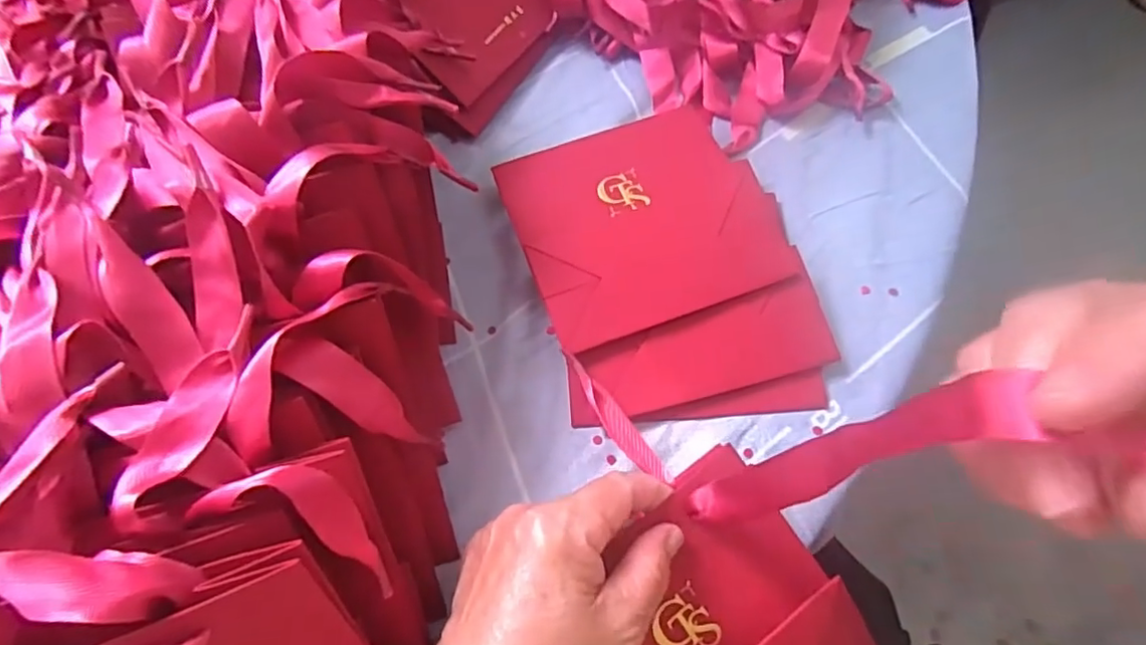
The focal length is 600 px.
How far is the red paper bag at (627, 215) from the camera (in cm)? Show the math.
Opposite edges: (534, 278), (770, 196)
Physical size: about 14.8 cm
Apparent size = sqrt((770 - 534)^2 + (278 - 196)^2) = 250 px
Distance = focal length * physical size / apparent size = 600 * 14.8 / 250 = 35.5 cm
